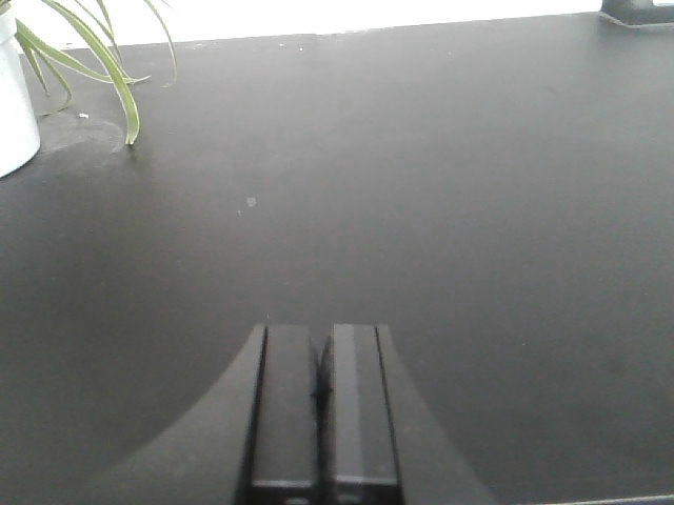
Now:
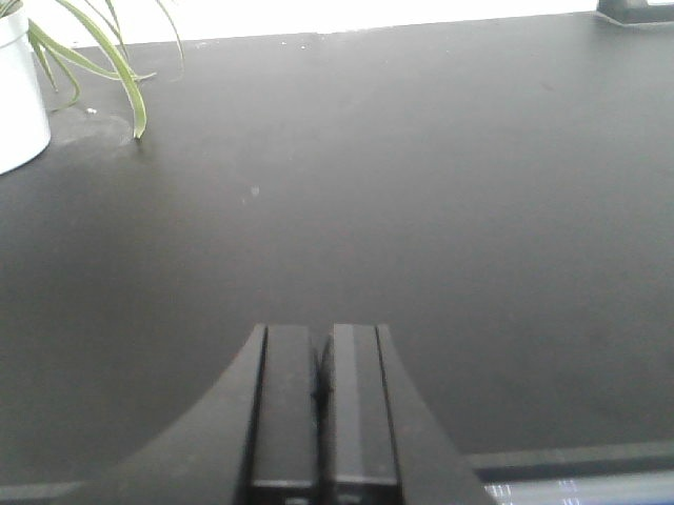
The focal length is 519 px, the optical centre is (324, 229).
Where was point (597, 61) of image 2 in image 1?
[602, 64]
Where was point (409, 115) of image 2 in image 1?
[410, 120]
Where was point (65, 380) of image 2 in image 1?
[50, 408]
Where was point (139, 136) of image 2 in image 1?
[132, 142]
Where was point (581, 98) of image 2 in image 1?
[588, 102]
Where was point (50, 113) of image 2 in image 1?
[40, 118]
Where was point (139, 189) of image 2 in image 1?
[131, 199]
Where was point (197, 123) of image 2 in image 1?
[192, 128]
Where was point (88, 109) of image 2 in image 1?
[80, 114]
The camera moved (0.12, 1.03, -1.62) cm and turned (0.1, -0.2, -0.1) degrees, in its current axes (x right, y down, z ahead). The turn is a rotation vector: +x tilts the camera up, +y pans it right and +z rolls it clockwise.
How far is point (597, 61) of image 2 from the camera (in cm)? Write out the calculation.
Same point in image 1: (602, 64)
Lens distortion: small
With the camera's turn undone = (602, 64) rotated by (-0.1, 0.2, 0.1) degrees = (604, 65)
Disparity in x = 604 − 597 = 7 px, too small to triangulate
Estimated depth ≈ 66.0 cm
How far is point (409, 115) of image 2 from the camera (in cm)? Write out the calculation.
Same point in image 1: (410, 120)
Lens distortion: small
With the camera's turn undone = (410, 120) rotated by (-0.1, 0.2, 0.1) degrees = (412, 121)
Disparity in y = 121 − 115 = 6 px, too small to triangulate
Estimated depth ≈ 55.8 cm
